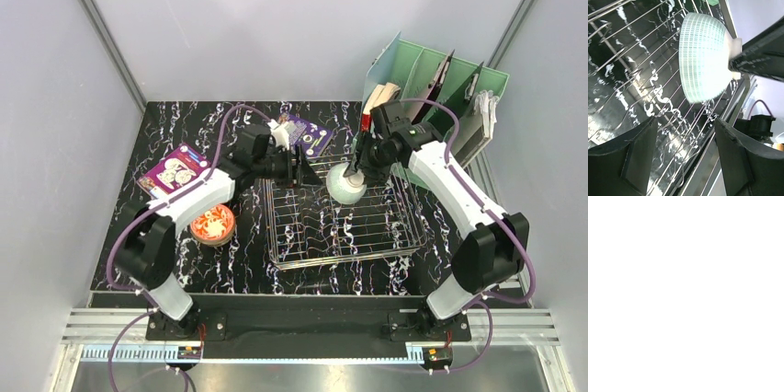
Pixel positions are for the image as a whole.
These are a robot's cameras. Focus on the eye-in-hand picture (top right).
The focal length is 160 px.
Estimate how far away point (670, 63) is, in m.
0.357
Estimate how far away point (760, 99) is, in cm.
79.8
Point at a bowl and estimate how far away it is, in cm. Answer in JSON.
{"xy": [702, 57], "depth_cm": 15.6}
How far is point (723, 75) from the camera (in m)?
0.171
